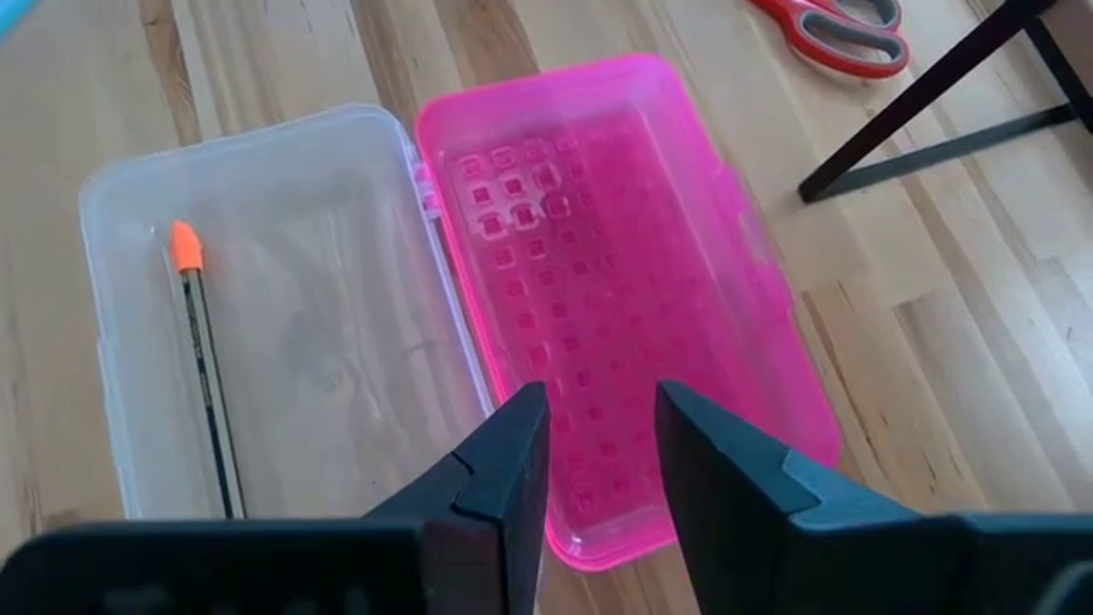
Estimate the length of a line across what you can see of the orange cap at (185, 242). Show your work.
Real size ≈ 2.2 cm
Endpoints: (183, 223), (188, 269)
Apparent size = √((188 − 183)² + (269 − 223)²) = 46 px
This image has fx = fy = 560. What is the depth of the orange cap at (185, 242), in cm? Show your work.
Depth = focal length × real size ÷ apparent size = 560 × 2.2 ÷ 46 = 26.8 cm
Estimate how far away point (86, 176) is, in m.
0.259
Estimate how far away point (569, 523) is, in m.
0.243
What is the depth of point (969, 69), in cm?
19.8
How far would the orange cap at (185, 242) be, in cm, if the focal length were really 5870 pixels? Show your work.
Depth = focal length × real size ÷ apparent size = 5870 × 2.2 ÷ 46 = 280.7 cm
